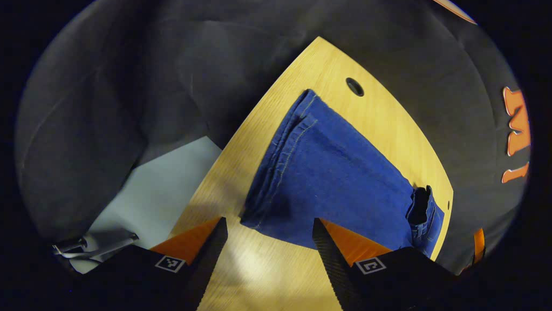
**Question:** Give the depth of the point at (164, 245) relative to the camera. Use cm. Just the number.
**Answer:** 8.0

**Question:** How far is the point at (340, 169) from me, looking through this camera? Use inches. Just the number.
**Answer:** 9.6

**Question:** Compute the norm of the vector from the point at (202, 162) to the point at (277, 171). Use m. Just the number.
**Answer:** 0.759

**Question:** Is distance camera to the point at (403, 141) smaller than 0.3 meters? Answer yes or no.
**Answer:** no

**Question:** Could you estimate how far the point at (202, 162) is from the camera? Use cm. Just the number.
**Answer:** 85.1

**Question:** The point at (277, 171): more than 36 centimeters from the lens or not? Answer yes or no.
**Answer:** no

